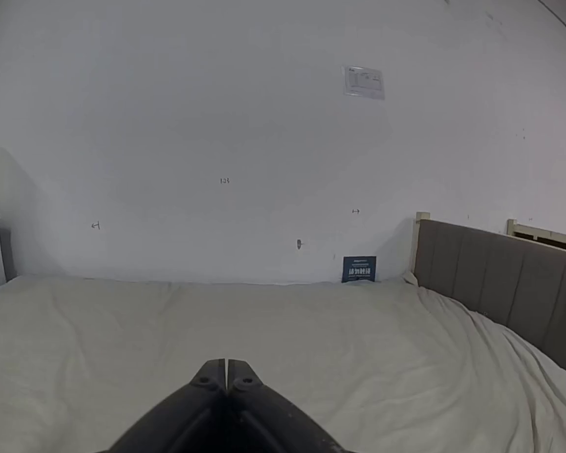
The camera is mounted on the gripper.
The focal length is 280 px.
Question: Does the camera see the surface at 180,173 at a greater distance than the surface at 335,406? Answer yes or no.
Answer: yes

Question: Report the depth value at the surface at 425,88.
Answer: roughly 1303 millimetres

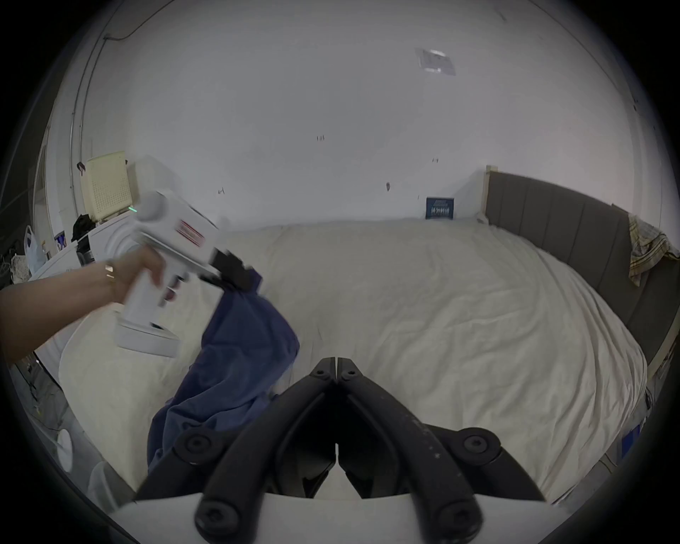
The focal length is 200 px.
Question: Does the camera see the surface at 313,176 at a greater distance than the surface at 284,381? Answer yes or no.
Answer: yes

Question: Report the depth value at the surface at 448,403.
Answer: roughly 221 millimetres

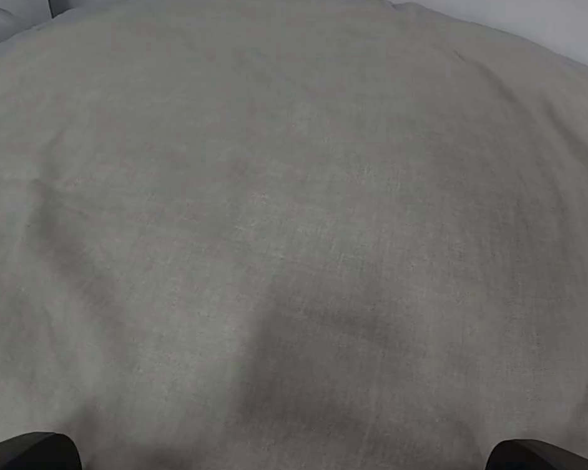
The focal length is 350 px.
Question: Does the camera see the surface at 179,54 at a greater distance than the surface at 393,311? Answer yes or no.
Answer: yes

Question: Report the depth value at the surface at 191,299.
Answer: roughly 109 millimetres

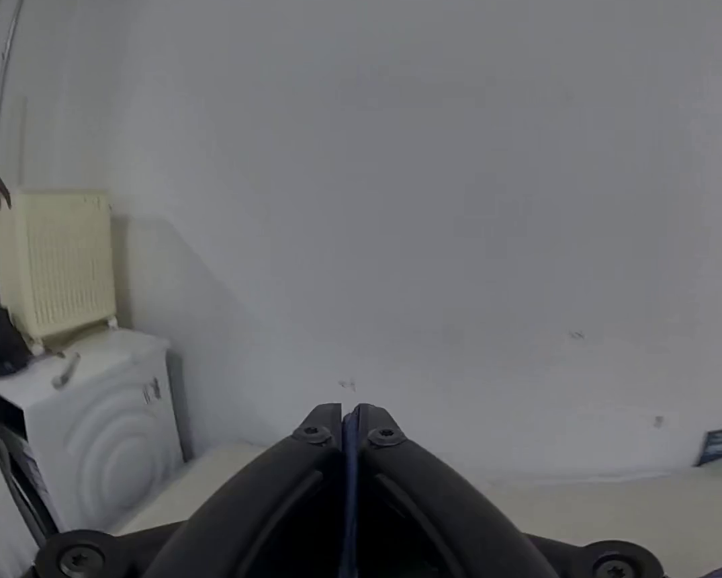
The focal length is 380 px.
Question: Does the camera see the surface at 638,239 at a greater distance than the surface at 94,59? Answer yes or no.
Answer: no

Question: Report the depth value at the surface at 515,107.
Answer: roughly 876 millimetres

